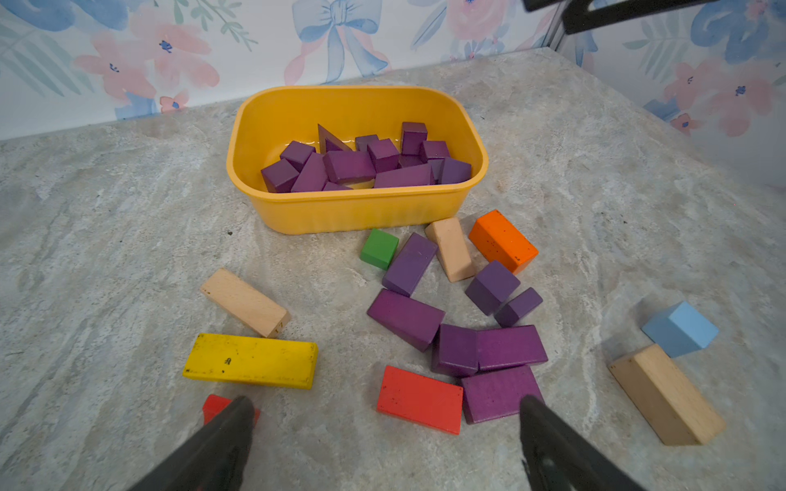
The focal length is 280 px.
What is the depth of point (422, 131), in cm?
33.6
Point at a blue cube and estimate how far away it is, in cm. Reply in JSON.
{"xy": [680, 330], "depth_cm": 23.1}
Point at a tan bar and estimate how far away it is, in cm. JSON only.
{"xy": [451, 248], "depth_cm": 27.5}
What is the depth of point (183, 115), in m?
0.37
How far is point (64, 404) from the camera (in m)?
0.19
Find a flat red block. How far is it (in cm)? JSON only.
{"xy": [418, 399], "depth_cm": 20.0}
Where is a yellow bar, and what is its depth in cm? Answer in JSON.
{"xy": [250, 361], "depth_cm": 20.3}
